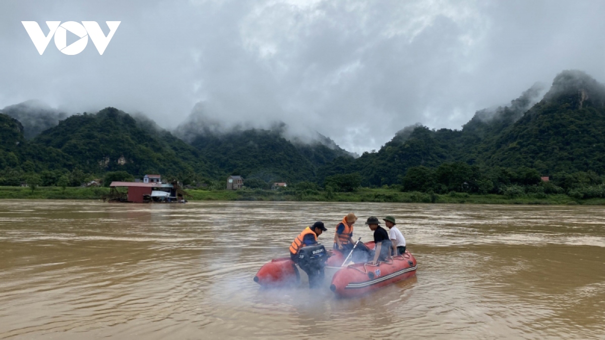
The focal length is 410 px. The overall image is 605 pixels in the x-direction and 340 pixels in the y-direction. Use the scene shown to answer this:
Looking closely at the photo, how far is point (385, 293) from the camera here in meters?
7.66

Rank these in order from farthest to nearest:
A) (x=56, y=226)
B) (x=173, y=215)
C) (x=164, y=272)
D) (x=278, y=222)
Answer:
(x=173, y=215) → (x=278, y=222) → (x=56, y=226) → (x=164, y=272)

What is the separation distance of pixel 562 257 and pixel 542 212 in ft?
87.6

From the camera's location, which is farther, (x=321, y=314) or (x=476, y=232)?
(x=476, y=232)

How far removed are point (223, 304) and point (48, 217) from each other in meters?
21.7

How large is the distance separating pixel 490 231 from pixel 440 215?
1261cm

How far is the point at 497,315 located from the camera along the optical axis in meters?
6.37

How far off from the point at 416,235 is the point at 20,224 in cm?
1805

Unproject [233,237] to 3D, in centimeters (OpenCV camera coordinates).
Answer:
(-268, 261, 1584)

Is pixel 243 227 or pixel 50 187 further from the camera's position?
pixel 50 187

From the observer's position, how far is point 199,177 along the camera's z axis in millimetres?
78812

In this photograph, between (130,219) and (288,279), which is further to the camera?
(130,219)

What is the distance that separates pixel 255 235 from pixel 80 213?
57.7ft

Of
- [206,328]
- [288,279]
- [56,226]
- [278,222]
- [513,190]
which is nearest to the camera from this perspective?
[206,328]

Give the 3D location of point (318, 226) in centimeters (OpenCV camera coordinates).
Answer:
(30, 106, 762)

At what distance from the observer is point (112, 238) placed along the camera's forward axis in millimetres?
14930

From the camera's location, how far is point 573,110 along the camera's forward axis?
7994 centimetres

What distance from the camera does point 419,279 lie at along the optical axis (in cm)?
885

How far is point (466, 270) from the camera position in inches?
392

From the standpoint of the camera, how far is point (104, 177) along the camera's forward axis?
7444 centimetres

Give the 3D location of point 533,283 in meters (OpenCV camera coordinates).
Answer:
(4.84, 2.39, 8.59)

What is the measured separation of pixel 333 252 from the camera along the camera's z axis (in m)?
8.66

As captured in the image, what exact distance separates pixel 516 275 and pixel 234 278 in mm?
6413
